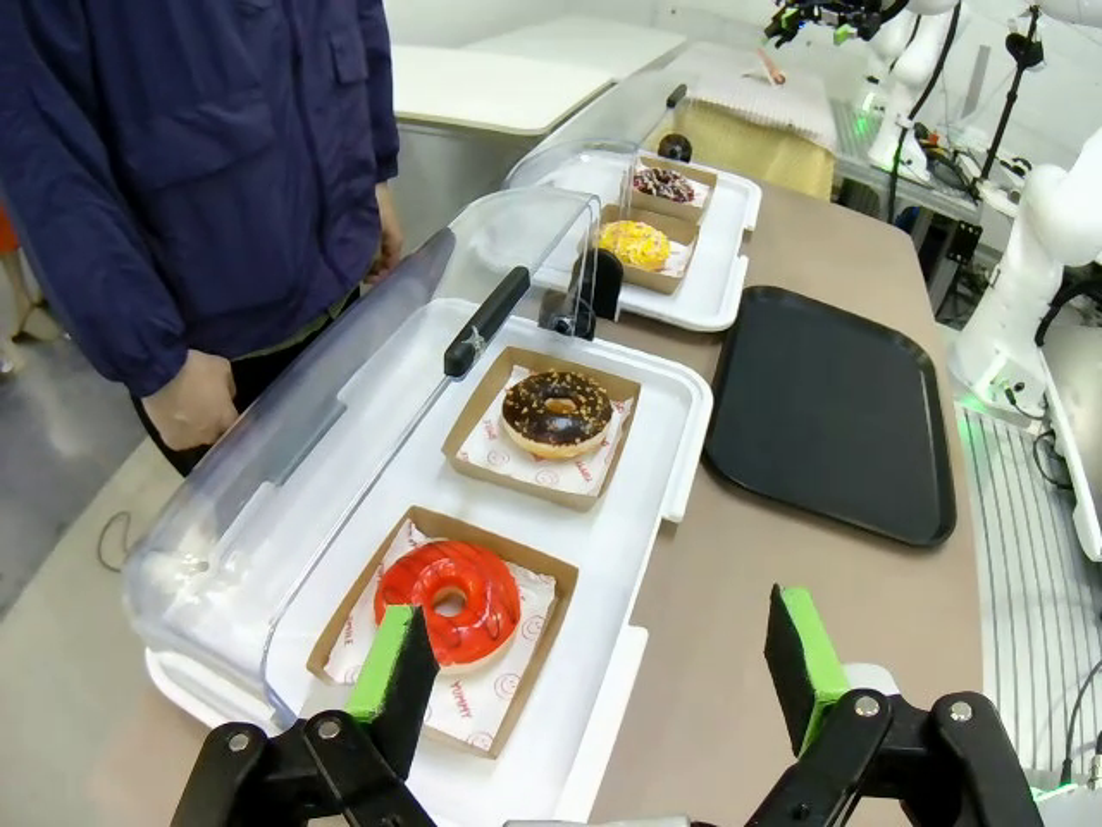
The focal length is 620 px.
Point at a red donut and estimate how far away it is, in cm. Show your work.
Position in the image: (441, 569)
Edges: (397, 561), (509, 639)
Apparent size = sqrt((509 - 397)**2 + (639 - 561)**2) = 136 px
Actual size ~ 9.0 cm
Distance = focal length * actual size / apparent size = 620 * 9.0 / 136 = 41.0 cm
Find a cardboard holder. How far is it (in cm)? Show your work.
Position in the image: (622, 388)
Edges: (467, 402), (622, 450)
Apparent size = sqrt((622 - 467)**2 + (450 - 402)**2) = 162 px
Actual size ~ 13.7 cm
Distance = focal length * actual size / apparent size = 620 * 13.7 / 162 = 52.4 cm
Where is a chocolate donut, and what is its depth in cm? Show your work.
Position in the image: (557, 412)
Edges: (502, 410), (610, 420)
Apparent size = sqrt((610 - 502)**2 + (420 - 410)**2) = 108 px
Actual size ~ 9.1 cm
Distance = focal length * actual size / apparent size = 620 * 9.1 / 108 = 52.2 cm
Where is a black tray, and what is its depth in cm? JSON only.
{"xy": [829, 426], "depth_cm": 58.9}
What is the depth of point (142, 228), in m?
0.470
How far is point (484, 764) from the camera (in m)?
0.344
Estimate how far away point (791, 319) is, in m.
0.713
